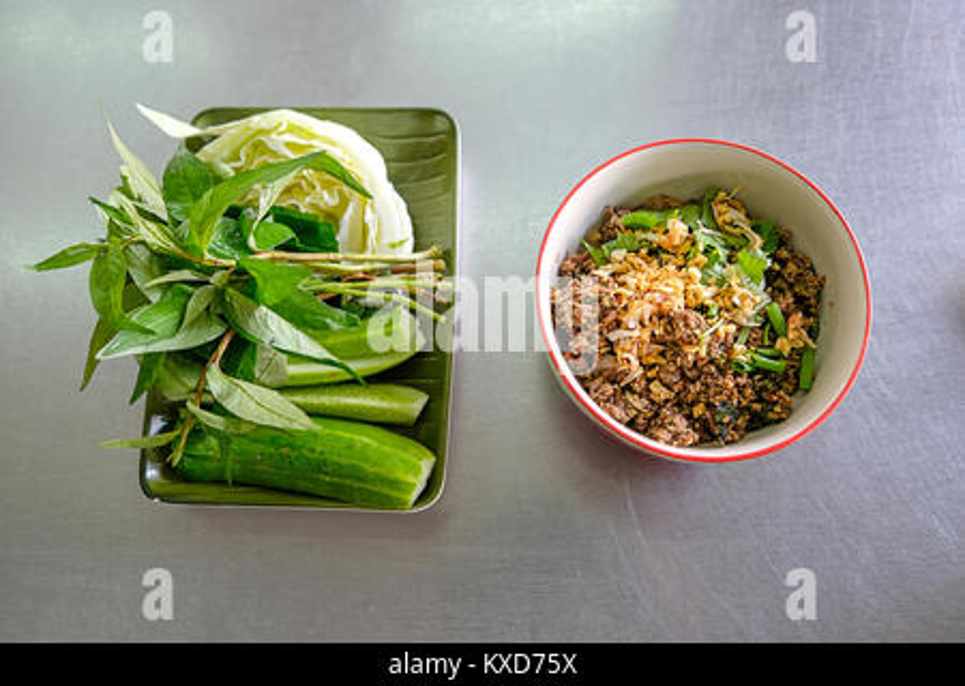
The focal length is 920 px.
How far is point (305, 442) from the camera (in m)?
0.486
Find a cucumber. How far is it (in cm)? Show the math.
Location: (314, 461)
Opposite edges: (183, 455), (432, 468)
Apparent span = √((432 − 183)² + (468 − 455)²) = 249 px
Physical span ≈ 13.2 cm
Distance = focal length × physical span ÷ apparent span = 920 × 13.2 ÷ 249 = 48.8 cm
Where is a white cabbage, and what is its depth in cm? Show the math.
Location: (309, 185)
Opposite edges: (138, 106), (410, 224)
Apparent span = √((410 − 138)² + (224 − 106)²) = 296 px
Physical span ≈ 16.4 cm
Distance = focal length × physical span ÷ apparent span = 920 × 16.4 ÷ 296 = 51.0 cm
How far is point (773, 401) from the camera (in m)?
0.460
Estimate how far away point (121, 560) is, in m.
0.534
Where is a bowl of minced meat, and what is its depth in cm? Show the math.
Location: (698, 322)
Opposite edges: (539, 275), (856, 369)
Apparent span = √((856 − 539)² + (369 − 275)²) = 331 px
Physical span ≈ 16.5 cm
Distance = focal length × physical span ÷ apparent span = 920 × 16.5 ÷ 331 = 45.9 cm
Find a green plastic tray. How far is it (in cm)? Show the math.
Location: (432, 219)
Opposite edges: (264, 502), (440, 112)
Apparent span = √((440 − 264)² + (502 − 112)²) = 428 px
Physical span ≈ 24.8 cm
Distance = focal length × physical span ÷ apparent span = 920 × 24.8 ÷ 428 = 53.3 cm
